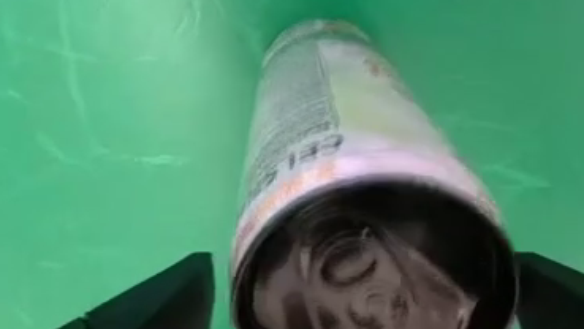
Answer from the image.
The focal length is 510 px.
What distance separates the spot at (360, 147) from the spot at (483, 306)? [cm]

Roughly 3.9 cm

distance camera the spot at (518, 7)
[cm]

Roughly 21.4 cm

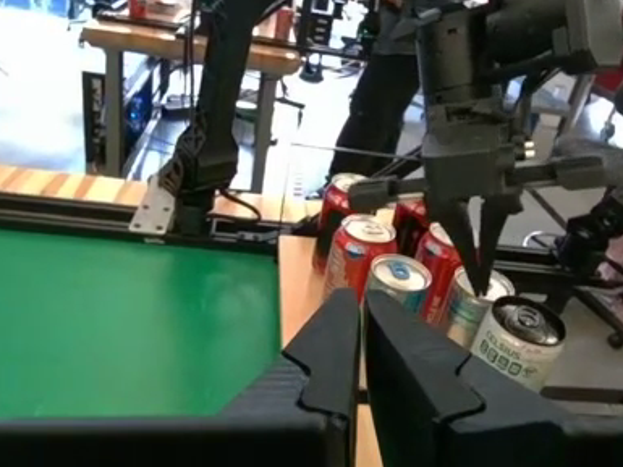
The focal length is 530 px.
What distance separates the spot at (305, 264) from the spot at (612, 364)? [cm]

Roughly 196.7 cm

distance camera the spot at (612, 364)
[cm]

Roughly 213.4 cm

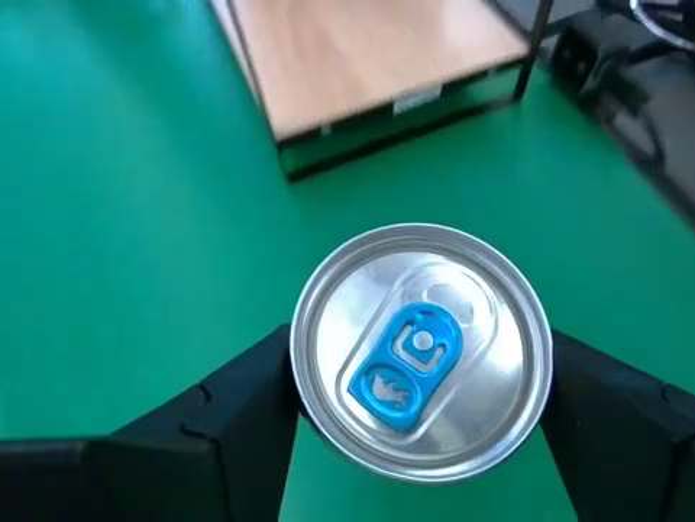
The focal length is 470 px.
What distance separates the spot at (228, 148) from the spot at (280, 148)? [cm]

Roughly 7.7 cm

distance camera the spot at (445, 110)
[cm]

Roughly 35.6 cm

